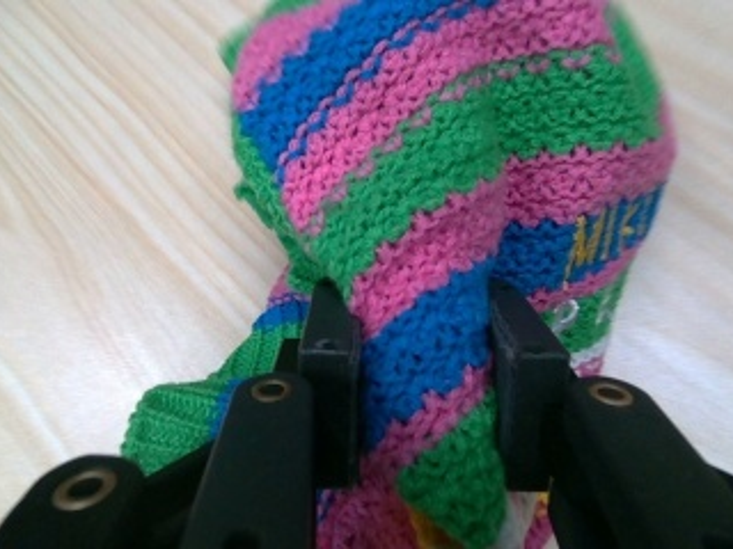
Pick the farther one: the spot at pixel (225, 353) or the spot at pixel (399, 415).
spot at pixel (225, 353)
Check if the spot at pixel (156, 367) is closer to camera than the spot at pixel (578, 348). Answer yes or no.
No
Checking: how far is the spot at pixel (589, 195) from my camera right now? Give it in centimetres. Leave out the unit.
9.2
